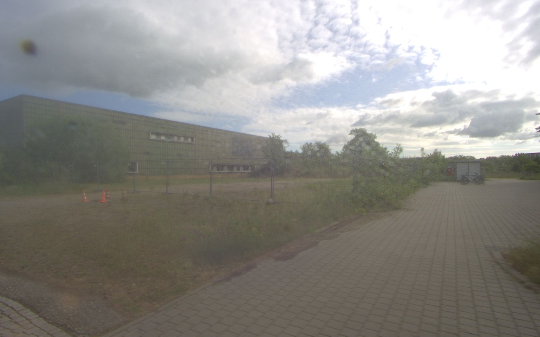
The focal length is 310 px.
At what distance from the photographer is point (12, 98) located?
125 ft

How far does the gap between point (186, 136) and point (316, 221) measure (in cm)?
5423

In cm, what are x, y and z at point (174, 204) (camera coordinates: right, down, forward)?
(-407, 148, 1283)

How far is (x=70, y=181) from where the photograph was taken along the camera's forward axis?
23573mm

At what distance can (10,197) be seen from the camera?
16488 millimetres

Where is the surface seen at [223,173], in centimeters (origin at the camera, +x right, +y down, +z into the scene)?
(-962, 92, 6242)

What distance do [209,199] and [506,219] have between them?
10136 millimetres

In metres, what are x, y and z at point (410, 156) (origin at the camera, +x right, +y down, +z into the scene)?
(31.72, -2.63, 70.16)

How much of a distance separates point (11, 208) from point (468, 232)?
15320 mm

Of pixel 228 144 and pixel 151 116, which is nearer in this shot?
pixel 151 116

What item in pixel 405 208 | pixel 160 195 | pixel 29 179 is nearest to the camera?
pixel 405 208

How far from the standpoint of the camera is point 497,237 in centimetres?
673

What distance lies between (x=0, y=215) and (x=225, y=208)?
7.44 meters

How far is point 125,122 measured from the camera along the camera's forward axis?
4782 centimetres

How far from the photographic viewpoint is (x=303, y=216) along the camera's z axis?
28.6 feet

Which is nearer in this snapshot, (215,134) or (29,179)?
(29,179)

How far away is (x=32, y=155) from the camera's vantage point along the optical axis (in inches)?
1122

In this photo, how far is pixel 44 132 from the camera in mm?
27278

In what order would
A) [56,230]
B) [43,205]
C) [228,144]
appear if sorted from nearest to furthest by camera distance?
[56,230]
[43,205]
[228,144]

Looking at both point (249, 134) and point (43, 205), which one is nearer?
point (43, 205)

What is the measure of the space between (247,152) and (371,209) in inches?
2663

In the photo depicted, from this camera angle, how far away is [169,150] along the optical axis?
5563 centimetres

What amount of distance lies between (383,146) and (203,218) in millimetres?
73371
